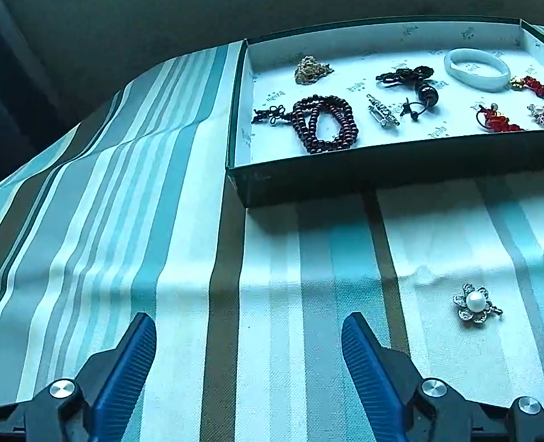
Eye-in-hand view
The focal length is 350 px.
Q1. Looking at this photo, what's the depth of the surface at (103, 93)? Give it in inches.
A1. Estimated at 29.9in.

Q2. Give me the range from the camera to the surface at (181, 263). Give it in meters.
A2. The camera is 0.208m from the surface at (181, 263).

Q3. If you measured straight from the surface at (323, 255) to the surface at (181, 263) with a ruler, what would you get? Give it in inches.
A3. Around 3.4in, point to point.

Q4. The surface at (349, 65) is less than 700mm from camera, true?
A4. Yes.

